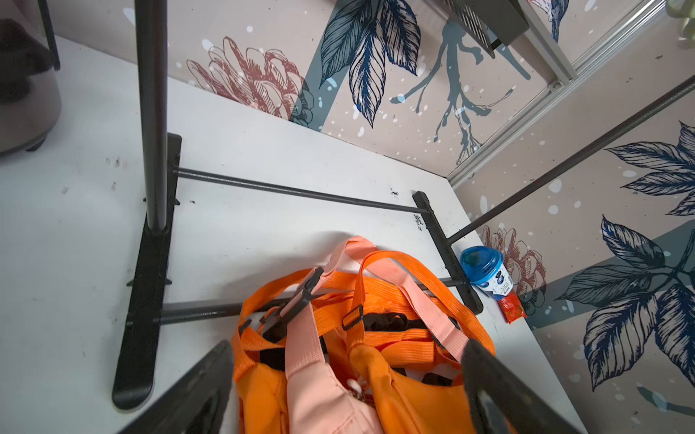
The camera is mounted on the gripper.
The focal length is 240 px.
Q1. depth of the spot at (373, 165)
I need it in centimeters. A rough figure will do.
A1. 67 cm

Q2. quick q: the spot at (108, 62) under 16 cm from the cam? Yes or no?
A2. no

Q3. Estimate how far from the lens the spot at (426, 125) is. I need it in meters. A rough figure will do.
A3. 0.74 m

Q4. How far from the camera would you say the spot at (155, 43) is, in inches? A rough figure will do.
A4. 6 in

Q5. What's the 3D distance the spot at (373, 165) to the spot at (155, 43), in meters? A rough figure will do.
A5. 0.56 m

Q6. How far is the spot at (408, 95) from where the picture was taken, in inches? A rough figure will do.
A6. 25 in

